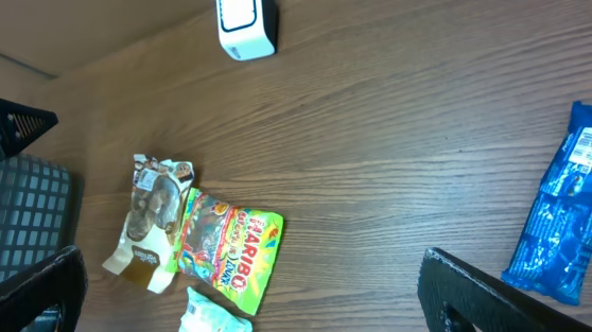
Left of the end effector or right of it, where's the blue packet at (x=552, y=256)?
Right.
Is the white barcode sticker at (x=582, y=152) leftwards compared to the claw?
No.
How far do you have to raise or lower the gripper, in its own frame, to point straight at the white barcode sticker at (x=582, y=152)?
74 mm down.
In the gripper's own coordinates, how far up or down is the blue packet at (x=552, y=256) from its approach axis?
159 mm down.
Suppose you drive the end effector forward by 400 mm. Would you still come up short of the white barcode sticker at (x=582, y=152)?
No.
